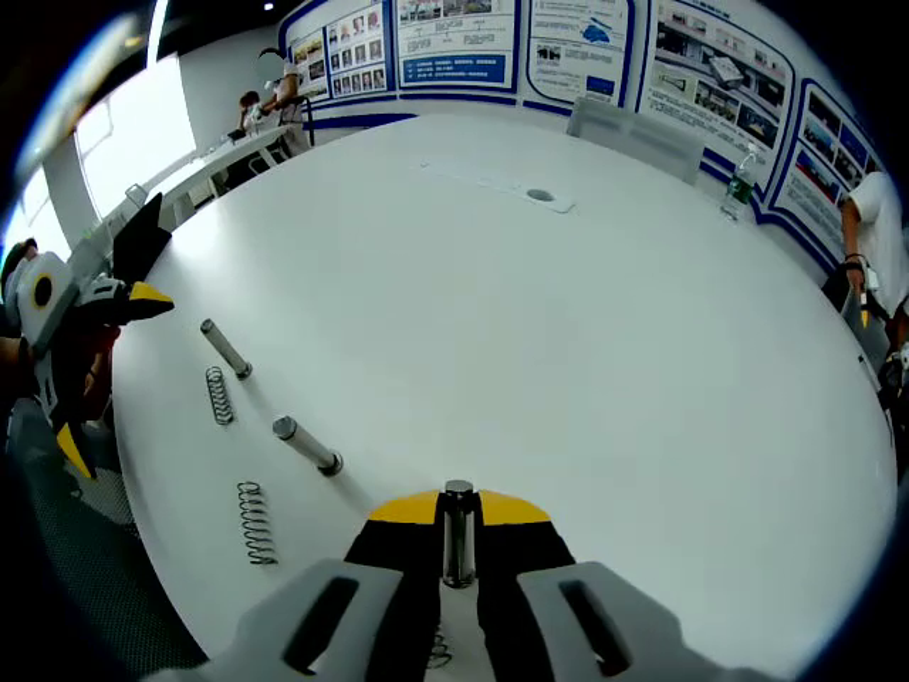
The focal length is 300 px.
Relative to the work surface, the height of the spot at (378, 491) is 0 cm.
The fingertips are 3 cm off the work surface.
